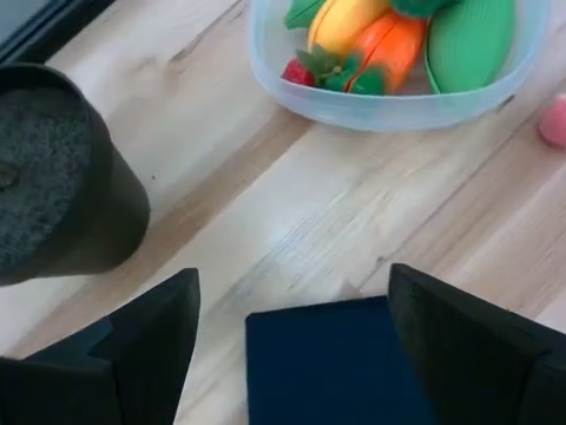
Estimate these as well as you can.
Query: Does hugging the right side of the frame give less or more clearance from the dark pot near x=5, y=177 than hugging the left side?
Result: more
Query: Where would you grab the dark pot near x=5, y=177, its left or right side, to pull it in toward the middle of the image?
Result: right
